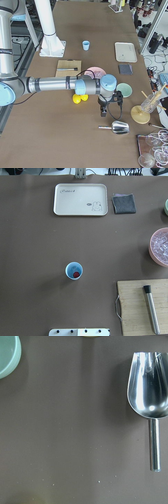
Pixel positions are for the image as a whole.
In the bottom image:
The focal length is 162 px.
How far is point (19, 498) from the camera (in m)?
0.345
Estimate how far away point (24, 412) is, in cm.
34.7
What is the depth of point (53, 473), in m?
0.344
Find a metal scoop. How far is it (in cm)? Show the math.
Pixel: (153, 388)
Edge pixels: (153, 352), (153, 470)
Span in pixels = 470 − 352 = 118 px
Physical span ≈ 23.2 cm
Distance from the camera = focal length × physical span / span in pixels = 162 × 23.2 / 118 = 31.9 cm
